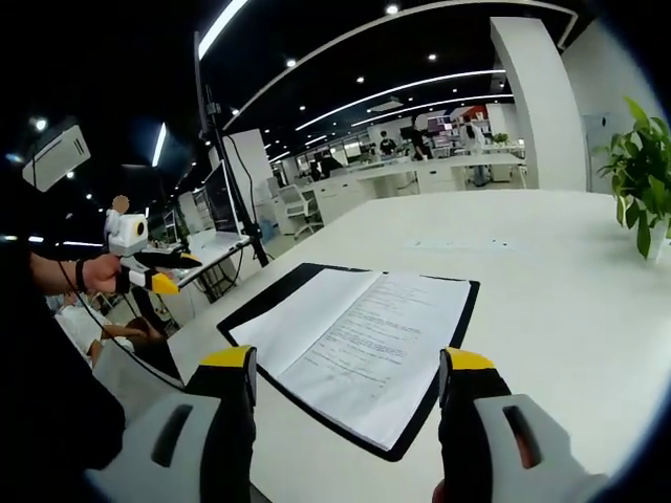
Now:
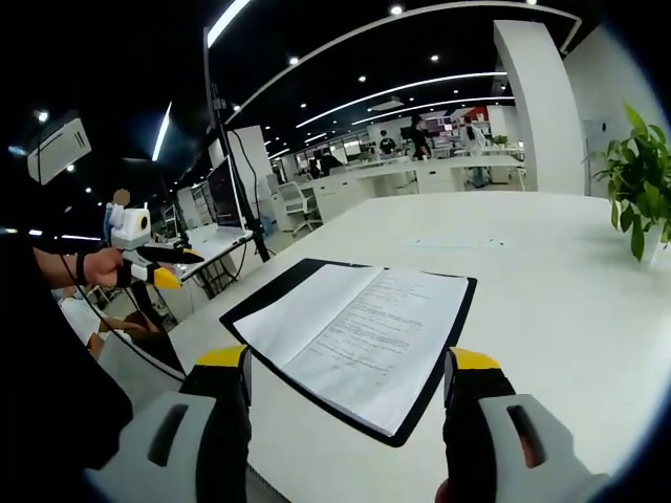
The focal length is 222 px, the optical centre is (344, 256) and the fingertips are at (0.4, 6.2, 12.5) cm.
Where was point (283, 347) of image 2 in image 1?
[278, 356]
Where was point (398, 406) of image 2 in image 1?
[396, 419]
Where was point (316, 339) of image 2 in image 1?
[311, 347]
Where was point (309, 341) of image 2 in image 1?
[305, 350]
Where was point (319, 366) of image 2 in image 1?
[314, 376]
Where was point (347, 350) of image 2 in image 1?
[343, 360]
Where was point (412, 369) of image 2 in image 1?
[410, 380]
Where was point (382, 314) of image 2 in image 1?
[379, 322]
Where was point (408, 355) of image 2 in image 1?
[406, 365]
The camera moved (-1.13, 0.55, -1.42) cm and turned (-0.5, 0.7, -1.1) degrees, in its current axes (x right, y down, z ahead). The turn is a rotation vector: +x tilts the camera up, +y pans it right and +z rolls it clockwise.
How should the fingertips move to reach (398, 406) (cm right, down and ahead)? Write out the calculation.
In image 1: (396, 419)
Lens distortion: too large to triangulate
Depth: about 19.6 cm
Right of the camera: about 5.9 cm
Down from the camera: about 16.3 cm
Offset = (right, down, depth) - fingertips = (5.9, 16.3, 19.6) - (0.4, 6.2, 12.5) = (5.5, 10.1, 7.1) cm
Would closing now pinch that exact spot? no
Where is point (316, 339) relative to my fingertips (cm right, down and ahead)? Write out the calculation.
In image 1: (311, 347)
Lens distortion: small
Corrected for the turn = (311, 347) rotated by (0.5, -0.7, 1.1) degrees = (307, 344)
Disparity in x = 307 - 316 = -9 px, too small to triangulate
Depth: about 33.4 cm
Right of the camera: about -4.4 cm
Down from the camera: about 13.1 cm
Offset = (right, down, depth) - fingertips = (-4.4, 13.1, 33.4) - (0.4, 6.2, 12.5) = (-4.8, 6.9, 20.9) cm
Would closing now pinch that exact spot? no
